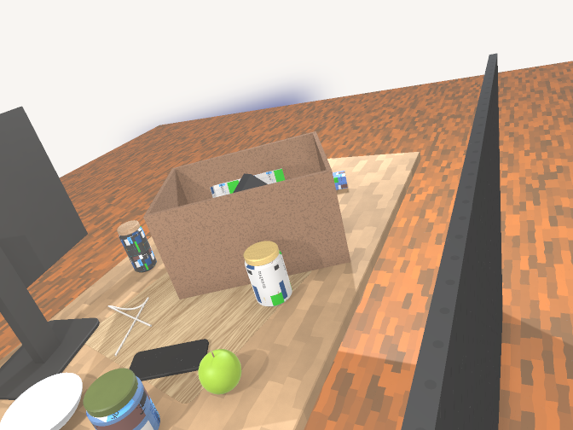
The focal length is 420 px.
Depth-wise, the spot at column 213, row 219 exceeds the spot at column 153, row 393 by 151 mm.
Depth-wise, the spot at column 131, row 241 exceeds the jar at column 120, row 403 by 479 mm.
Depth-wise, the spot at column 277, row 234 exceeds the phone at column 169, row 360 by 121 mm.
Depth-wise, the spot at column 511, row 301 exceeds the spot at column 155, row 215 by 755 mm.
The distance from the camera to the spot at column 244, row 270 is 922 mm.
